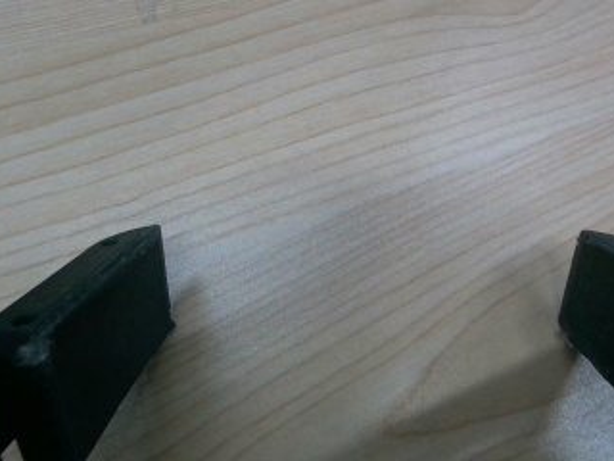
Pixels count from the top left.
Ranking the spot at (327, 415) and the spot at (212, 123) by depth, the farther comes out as the spot at (212, 123).
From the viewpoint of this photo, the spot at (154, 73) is 13.2 cm away.
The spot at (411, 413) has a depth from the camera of 8.7 cm.
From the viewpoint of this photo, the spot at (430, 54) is 13.1 cm away.
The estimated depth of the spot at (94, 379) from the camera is 6.4 cm.
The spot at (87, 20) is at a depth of 14.5 cm.
